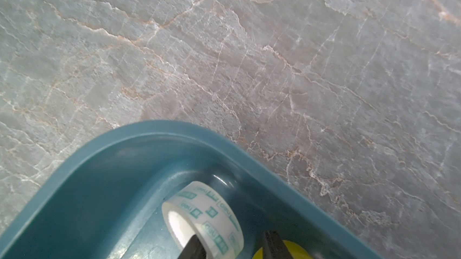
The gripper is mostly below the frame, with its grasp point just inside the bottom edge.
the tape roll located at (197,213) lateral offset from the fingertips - left by 1.8 cm
